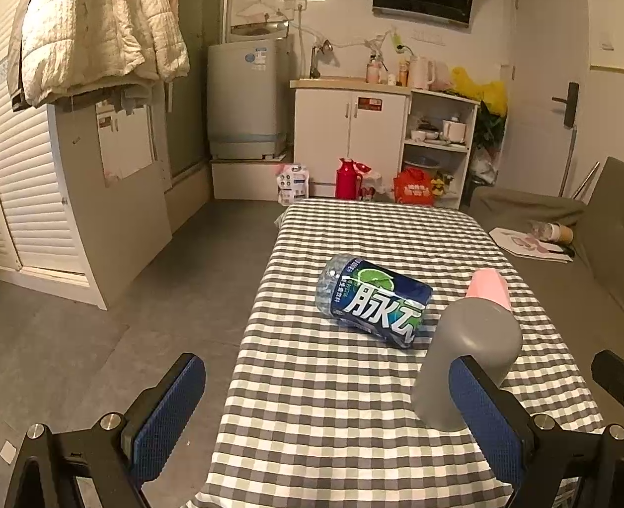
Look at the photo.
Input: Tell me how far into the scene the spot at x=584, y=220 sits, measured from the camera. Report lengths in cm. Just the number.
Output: 88.6
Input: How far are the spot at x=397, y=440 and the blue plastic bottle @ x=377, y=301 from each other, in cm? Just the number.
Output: 12.9
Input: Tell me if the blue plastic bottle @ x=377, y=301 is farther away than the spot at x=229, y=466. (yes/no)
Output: yes
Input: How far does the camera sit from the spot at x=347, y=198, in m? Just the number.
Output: 1.714
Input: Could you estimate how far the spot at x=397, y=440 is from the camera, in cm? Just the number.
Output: 20.9
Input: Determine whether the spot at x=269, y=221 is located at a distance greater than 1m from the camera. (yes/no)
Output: yes
